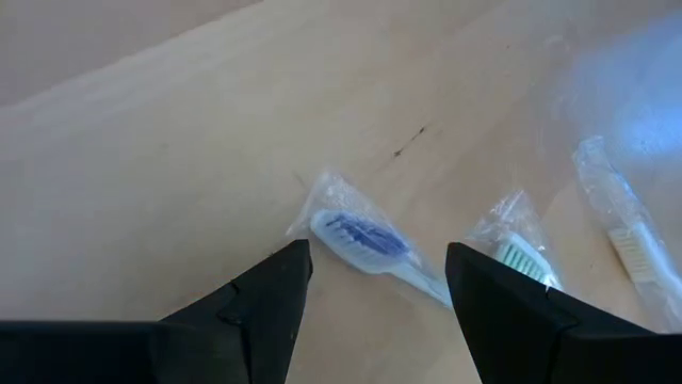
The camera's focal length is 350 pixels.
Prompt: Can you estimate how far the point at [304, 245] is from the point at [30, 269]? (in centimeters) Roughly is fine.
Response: approximately 7 centimeters

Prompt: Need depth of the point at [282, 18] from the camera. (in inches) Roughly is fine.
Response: approximately 5 inches

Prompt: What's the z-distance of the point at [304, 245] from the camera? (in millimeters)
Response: approximately 101 millimeters

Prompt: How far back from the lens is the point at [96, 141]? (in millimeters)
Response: approximately 95 millimeters

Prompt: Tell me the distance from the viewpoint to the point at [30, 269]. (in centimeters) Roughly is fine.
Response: approximately 8 centimeters

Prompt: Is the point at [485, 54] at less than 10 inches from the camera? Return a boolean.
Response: true

